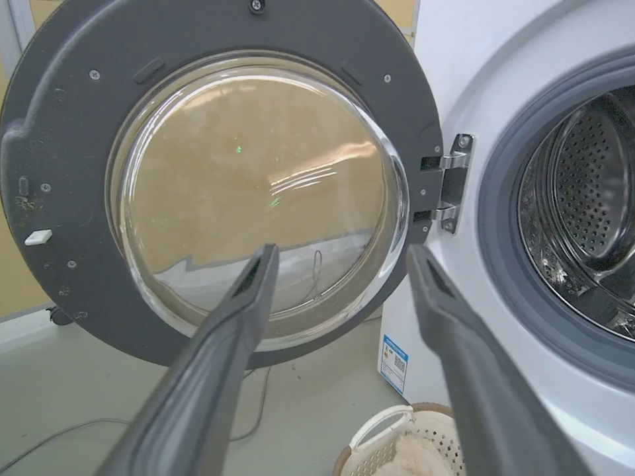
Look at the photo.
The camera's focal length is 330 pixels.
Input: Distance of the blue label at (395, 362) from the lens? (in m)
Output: 0.642 metres.
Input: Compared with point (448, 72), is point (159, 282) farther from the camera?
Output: No.
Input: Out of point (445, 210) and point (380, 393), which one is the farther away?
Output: Point (380, 393).
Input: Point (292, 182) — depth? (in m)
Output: 0.341 metres.
